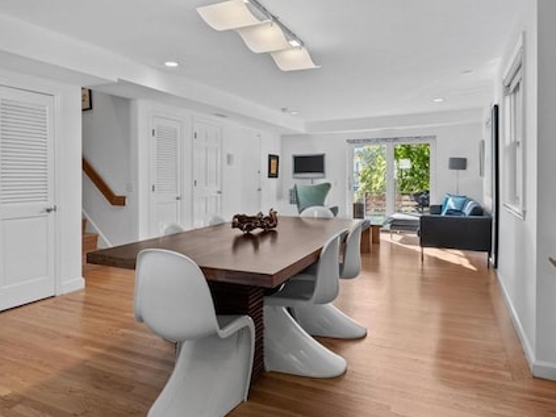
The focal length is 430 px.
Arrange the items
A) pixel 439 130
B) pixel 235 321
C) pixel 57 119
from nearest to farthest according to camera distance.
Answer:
1. pixel 235 321
2. pixel 57 119
3. pixel 439 130

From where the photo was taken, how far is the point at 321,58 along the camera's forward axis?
439 cm

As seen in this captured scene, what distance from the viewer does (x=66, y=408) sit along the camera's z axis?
6.78ft

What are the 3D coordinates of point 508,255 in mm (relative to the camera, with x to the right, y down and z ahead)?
(2036, 413, 4060)

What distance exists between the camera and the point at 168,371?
8.25 feet

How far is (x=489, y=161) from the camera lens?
5642mm

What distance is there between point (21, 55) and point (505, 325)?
423 cm

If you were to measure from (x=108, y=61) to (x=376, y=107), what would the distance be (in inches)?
190

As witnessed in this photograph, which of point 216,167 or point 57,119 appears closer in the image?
point 57,119

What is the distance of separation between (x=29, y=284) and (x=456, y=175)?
761 centimetres

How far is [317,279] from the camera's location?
2.31m

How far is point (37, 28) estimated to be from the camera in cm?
321

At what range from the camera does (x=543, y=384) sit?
2508 millimetres

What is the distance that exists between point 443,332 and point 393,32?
2414 mm

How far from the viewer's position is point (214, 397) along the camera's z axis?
2053 mm

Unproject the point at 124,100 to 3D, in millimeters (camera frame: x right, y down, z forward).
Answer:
(-1956, -1371, 5238)

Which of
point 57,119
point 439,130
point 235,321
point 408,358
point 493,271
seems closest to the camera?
point 235,321

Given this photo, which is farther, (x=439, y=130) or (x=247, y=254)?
(x=439, y=130)

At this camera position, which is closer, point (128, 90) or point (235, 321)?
point (235, 321)

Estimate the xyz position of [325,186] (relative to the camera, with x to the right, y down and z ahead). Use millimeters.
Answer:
(909, -449, 8530)

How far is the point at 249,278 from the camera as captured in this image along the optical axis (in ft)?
5.91

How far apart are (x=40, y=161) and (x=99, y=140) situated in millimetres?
1860

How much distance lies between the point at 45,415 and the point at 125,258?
82 centimetres
